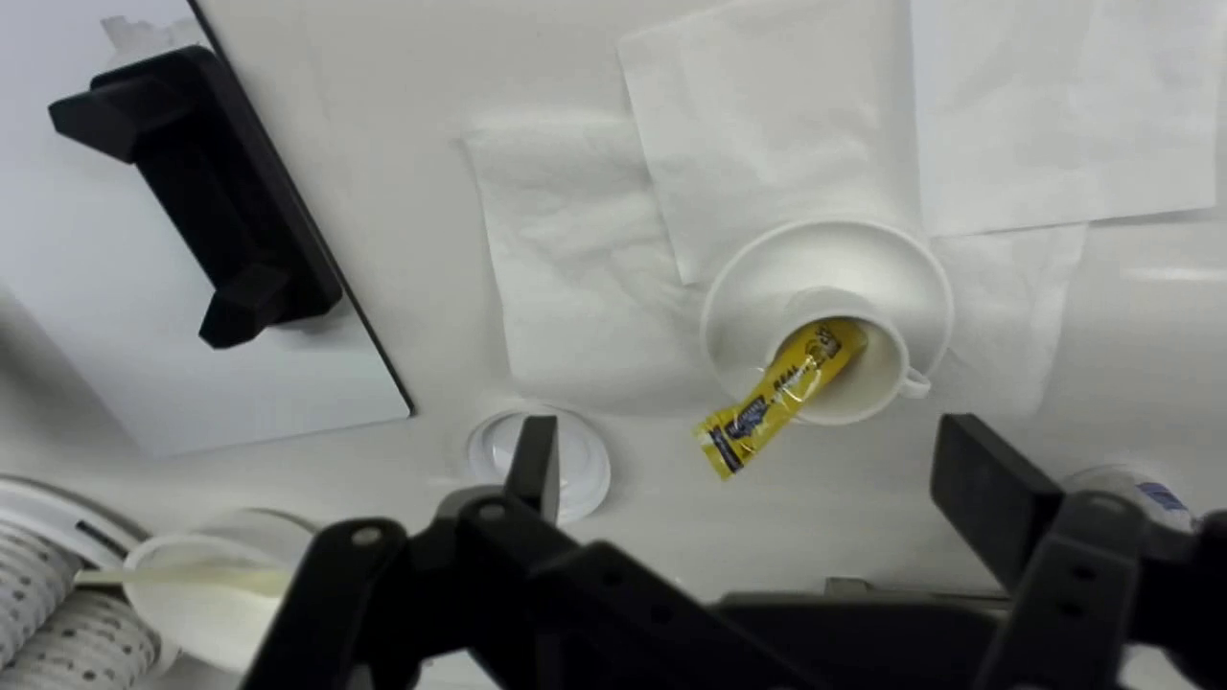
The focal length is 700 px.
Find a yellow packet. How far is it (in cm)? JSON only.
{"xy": [767, 408], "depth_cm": 32.0}
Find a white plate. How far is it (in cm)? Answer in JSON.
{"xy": [862, 254], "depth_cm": 33.9}
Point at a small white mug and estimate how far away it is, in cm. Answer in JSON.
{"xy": [868, 388], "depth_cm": 33.3}
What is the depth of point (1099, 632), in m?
0.080
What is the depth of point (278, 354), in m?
0.430
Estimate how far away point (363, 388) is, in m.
0.438
